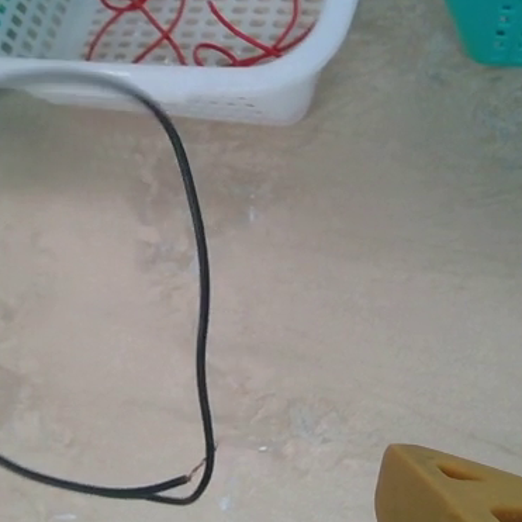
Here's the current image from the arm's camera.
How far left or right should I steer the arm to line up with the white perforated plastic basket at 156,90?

Left: 1.3 centimetres

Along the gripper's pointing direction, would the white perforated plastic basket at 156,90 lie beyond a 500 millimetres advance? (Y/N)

N

